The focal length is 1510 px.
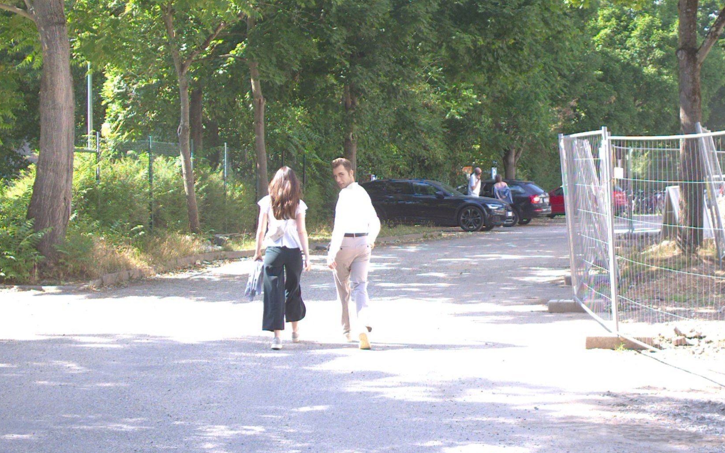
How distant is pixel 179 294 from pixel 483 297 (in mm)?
3962

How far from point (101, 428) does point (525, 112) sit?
4935cm

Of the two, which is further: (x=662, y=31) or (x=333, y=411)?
(x=662, y=31)

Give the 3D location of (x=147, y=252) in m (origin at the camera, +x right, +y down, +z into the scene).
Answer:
(-3.23, 0.38, 22.74)

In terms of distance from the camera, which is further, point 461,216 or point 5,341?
point 461,216

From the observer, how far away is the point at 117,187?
24128 millimetres

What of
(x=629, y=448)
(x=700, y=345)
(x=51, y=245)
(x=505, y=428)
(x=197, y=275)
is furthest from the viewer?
(x=197, y=275)

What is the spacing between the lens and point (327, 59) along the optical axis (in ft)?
116

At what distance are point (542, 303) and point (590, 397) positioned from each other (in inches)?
296

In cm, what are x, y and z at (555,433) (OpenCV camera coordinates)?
(121, 129, 948)

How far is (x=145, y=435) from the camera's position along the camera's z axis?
30.5 feet

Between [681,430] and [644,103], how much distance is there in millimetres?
60472

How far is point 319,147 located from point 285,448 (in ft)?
108

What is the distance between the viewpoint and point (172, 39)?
26.9m

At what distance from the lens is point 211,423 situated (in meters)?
9.75

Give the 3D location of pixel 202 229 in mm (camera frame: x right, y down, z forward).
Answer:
(-2872, 48, 27091)

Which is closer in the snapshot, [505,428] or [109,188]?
[505,428]

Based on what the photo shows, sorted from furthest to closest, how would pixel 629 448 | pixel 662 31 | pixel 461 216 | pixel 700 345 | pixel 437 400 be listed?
pixel 662 31 → pixel 461 216 → pixel 700 345 → pixel 437 400 → pixel 629 448

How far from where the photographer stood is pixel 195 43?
94.5 feet

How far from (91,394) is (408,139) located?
3676 cm

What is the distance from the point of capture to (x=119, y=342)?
14339 millimetres

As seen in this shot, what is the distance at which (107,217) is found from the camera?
23744mm

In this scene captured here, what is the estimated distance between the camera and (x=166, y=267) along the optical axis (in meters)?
23.1
